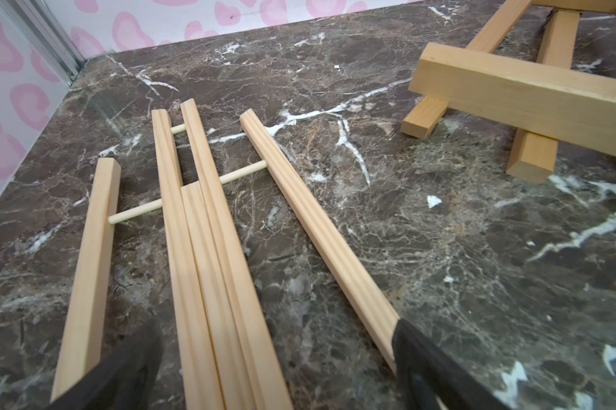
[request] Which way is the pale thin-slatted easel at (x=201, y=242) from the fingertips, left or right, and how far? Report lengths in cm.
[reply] left by 4.9
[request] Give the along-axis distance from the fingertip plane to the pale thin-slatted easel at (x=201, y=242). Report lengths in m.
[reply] 0.064
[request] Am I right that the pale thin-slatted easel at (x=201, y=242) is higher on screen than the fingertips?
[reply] yes
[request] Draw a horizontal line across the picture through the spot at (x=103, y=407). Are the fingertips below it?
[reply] no
